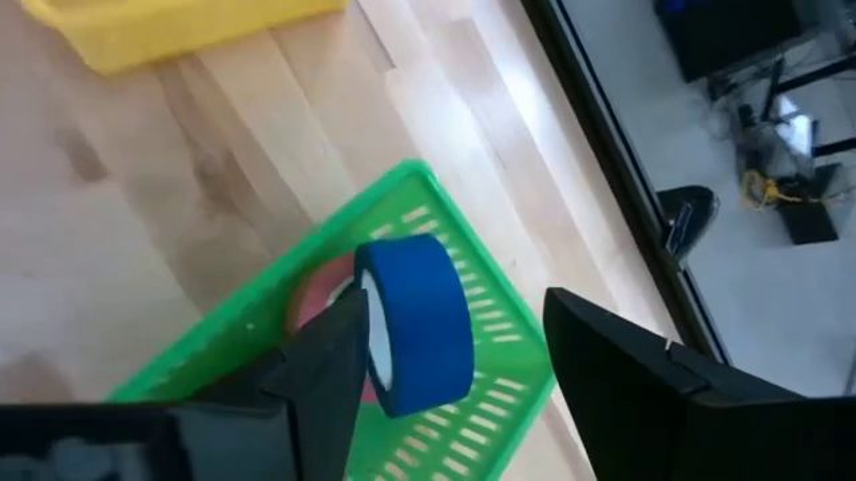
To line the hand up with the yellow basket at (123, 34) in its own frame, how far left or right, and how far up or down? Move 4.2 in left and 2.7 in up.
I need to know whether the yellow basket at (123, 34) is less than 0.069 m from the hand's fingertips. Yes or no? No.
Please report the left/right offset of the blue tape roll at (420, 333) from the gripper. I'd say 0.5 in left.
